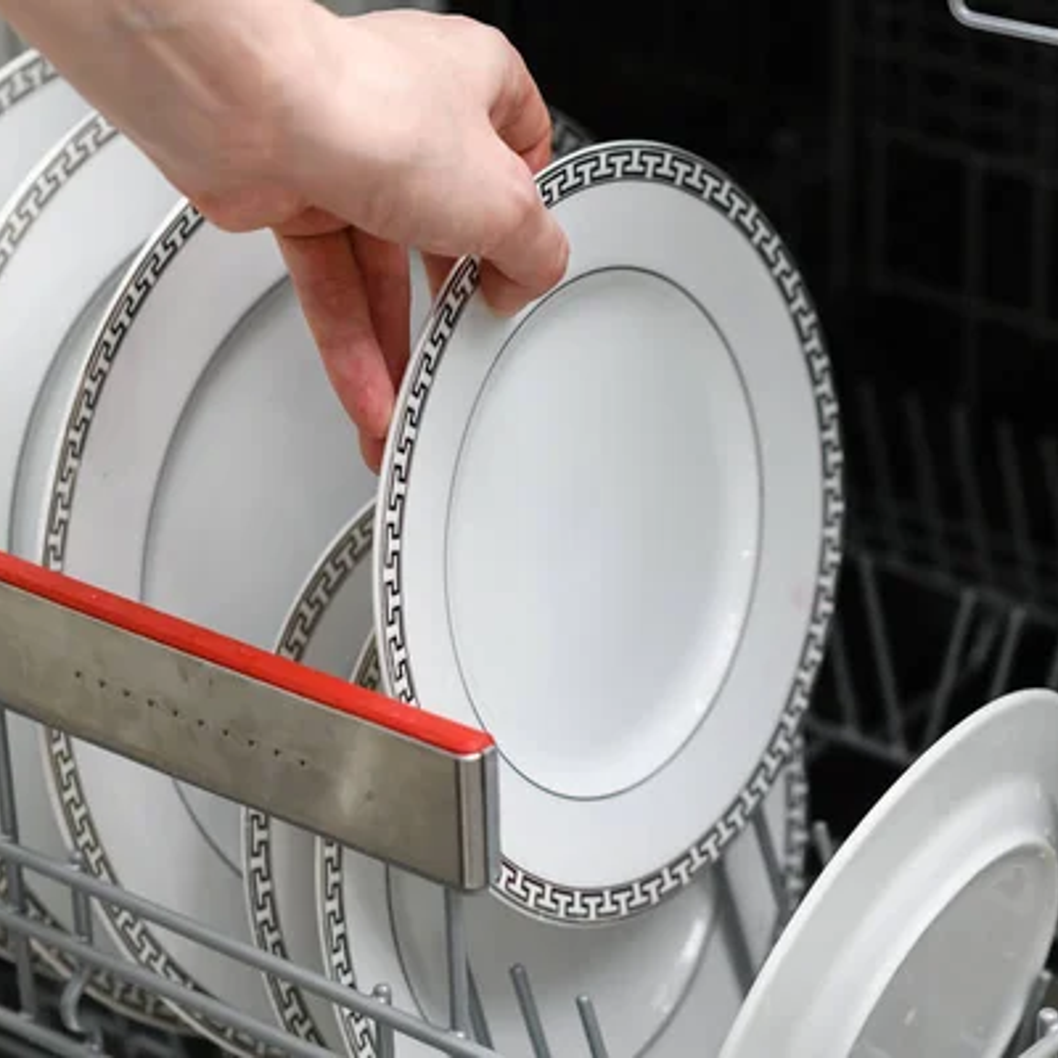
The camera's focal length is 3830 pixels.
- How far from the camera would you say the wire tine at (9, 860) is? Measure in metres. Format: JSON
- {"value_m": 1.091}
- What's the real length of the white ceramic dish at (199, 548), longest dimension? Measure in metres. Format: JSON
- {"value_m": 0.237}
